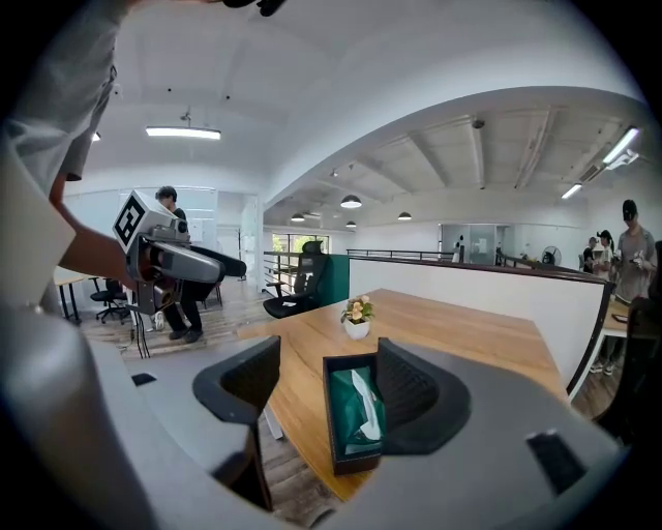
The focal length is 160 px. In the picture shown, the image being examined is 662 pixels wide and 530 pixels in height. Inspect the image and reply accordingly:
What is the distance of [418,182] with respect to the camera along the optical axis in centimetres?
497.9

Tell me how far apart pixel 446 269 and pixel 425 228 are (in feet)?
19.186

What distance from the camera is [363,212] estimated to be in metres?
7.157

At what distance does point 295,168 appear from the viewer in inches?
91.04

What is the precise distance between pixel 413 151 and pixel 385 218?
3.410 metres

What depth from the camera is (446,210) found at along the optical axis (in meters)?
4.904

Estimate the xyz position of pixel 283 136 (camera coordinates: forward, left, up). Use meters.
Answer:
(2.716, 1.029, 2.698)

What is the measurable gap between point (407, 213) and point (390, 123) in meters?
5.150

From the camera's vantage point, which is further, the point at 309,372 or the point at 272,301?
the point at 272,301

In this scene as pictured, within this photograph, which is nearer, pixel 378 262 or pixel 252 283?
pixel 378 262

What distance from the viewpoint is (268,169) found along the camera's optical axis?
341.9 cm

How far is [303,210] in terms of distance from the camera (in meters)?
5.876

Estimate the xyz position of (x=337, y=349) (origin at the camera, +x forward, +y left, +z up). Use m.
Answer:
(0.465, -0.018, -0.281)

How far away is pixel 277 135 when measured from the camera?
9.195 ft

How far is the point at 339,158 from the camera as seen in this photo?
5.605 ft

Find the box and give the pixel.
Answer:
(349, 459)

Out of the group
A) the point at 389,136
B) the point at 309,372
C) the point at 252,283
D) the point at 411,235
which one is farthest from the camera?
the point at 411,235

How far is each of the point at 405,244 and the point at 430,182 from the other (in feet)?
8.728
